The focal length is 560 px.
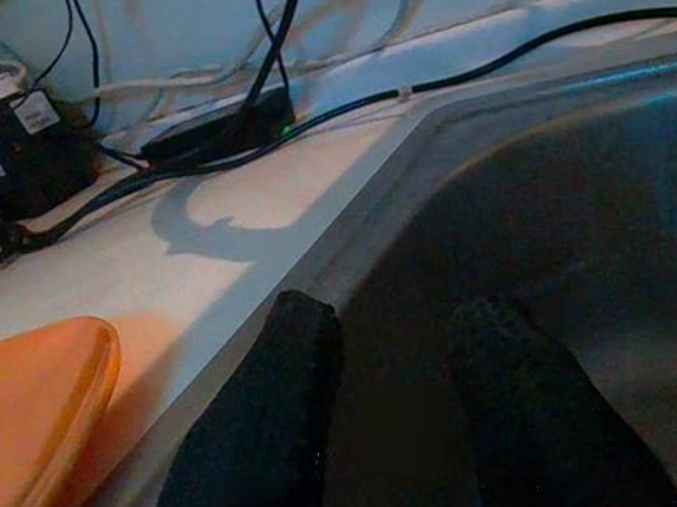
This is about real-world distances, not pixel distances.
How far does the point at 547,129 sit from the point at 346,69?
8.18 inches

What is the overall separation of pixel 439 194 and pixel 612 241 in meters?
0.108

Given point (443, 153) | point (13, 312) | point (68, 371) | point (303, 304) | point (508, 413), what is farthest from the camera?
point (13, 312)

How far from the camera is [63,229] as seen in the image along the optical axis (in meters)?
0.455

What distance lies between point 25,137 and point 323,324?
580 mm

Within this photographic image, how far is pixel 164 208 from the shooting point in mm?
421

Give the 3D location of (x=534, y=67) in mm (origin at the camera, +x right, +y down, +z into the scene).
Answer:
(130, -124, 362)

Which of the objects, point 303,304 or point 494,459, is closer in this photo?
point 494,459

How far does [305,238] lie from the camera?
0.274 meters

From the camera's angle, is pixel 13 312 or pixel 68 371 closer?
pixel 68 371

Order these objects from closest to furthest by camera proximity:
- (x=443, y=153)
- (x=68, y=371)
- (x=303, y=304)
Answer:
1. (x=303, y=304)
2. (x=68, y=371)
3. (x=443, y=153)

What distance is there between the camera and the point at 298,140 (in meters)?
0.441

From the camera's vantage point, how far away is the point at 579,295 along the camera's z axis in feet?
1.030

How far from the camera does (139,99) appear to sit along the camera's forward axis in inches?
22.08

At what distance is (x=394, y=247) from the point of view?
0.244m

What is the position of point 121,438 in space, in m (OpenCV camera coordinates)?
(-0.073, 0.062, 0.185)

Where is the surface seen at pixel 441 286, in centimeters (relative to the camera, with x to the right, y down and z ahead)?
(4.9, 1.5, 26.1)

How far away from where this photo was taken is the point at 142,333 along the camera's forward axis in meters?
0.253

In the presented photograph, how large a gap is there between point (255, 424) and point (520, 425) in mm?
33

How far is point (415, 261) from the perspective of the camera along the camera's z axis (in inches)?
9.87

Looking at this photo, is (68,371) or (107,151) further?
(107,151)

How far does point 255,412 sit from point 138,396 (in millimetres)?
158

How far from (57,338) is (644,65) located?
317 millimetres
